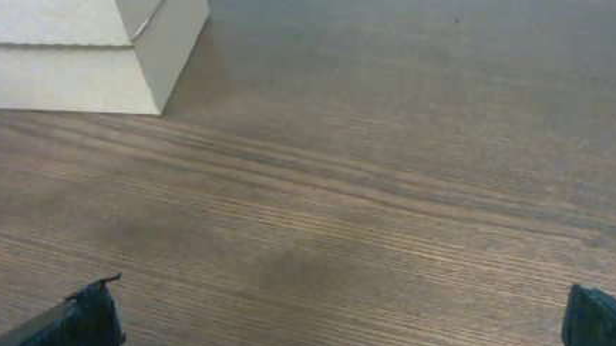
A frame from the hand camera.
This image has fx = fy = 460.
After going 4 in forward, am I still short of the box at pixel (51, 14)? yes
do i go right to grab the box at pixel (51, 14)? no
